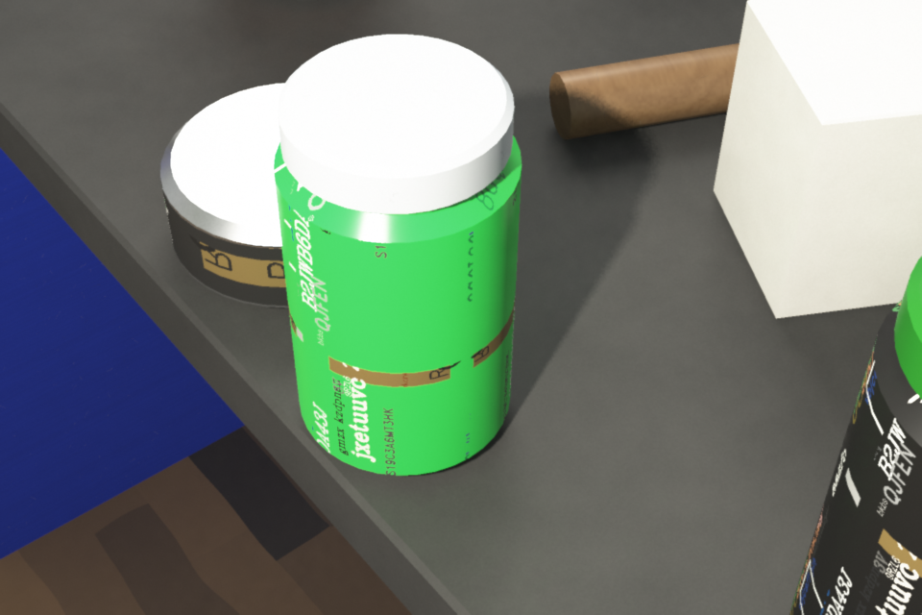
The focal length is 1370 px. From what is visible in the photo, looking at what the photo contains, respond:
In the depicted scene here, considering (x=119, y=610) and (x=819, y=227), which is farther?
(x=119, y=610)

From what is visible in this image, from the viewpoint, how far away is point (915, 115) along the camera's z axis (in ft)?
1.301

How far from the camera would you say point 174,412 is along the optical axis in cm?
124.4

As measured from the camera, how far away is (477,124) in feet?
1.087

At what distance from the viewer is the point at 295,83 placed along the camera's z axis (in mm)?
343

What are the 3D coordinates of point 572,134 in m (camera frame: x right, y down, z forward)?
(0.041, -0.064, 0.504)

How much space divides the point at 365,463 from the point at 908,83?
0.641ft

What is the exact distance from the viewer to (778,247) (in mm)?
438

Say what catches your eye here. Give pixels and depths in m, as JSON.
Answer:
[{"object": "jar", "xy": [400, 249], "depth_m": 0.332}]

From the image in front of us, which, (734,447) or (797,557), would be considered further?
(734,447)

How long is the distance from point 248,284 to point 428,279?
116mm

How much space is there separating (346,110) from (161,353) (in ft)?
2.918

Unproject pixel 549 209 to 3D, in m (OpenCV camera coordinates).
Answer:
(0.032, -0.035, 0.487)

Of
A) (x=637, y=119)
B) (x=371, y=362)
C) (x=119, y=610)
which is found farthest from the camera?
(x=119, y=610)

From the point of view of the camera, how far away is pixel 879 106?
0.398 meters

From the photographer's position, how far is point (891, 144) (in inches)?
15.85

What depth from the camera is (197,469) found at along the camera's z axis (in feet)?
4.204
